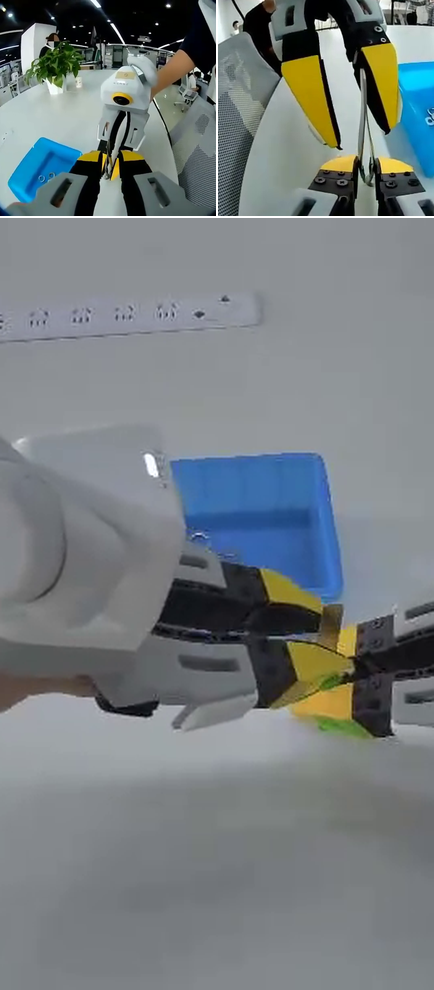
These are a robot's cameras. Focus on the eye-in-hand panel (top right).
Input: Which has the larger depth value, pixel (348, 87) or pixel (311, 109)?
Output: pixel (348, 87)
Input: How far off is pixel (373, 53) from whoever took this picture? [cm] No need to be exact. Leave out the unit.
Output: 7
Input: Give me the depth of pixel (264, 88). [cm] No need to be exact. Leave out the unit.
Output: 32
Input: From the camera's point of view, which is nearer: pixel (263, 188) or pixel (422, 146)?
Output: pixel (422, 146)
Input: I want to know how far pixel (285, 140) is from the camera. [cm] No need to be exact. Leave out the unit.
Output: 20
